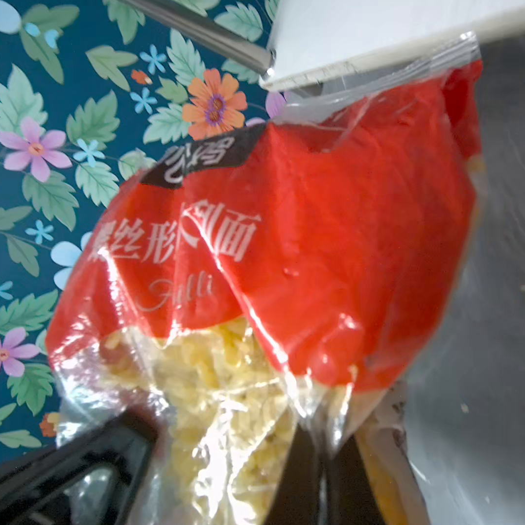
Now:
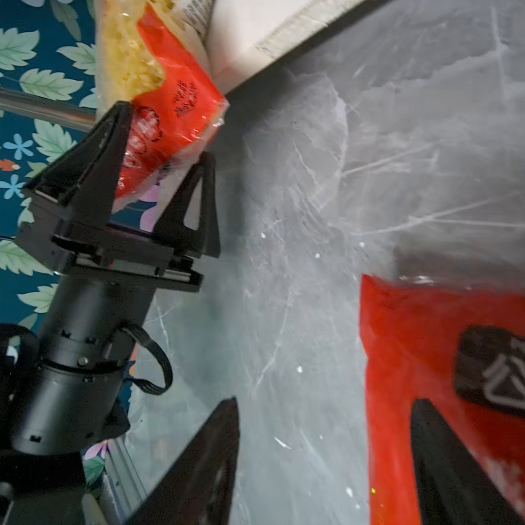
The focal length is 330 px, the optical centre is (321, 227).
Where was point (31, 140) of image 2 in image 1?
[165, 54]
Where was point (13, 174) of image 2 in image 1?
[145, 88]
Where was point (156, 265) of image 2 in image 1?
moved
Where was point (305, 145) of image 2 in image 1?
out of view
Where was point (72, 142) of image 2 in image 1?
[200, 63]
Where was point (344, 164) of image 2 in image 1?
out of view
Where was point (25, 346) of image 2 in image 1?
moved
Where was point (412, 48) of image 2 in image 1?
out of view
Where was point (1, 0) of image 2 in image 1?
out of view
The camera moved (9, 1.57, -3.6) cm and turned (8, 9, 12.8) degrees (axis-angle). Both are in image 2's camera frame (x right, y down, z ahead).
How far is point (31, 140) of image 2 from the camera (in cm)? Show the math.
Match in image 1: (165, 54)
Lens distortion: small, but non-square pixels can throw off triangulation
Depth by eye ~ 45.9 cm
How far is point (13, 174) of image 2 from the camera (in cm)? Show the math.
Match in image 1: (145, 88)
Lens distortion: small, but non-square pixels can throw off triangulation
Depth by eye ~ 44.9 cm
